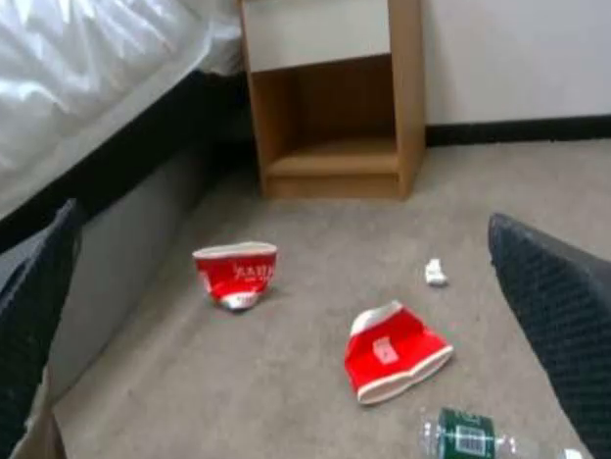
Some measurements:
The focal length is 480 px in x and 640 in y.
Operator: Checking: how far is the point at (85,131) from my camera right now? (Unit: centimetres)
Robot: about 78.6cm
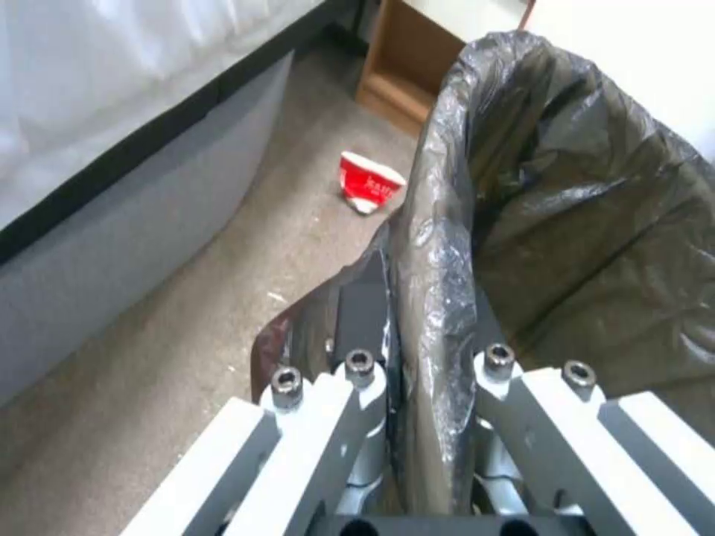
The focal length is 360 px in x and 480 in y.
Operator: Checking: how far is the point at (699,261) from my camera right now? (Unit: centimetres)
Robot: about 18.3cm
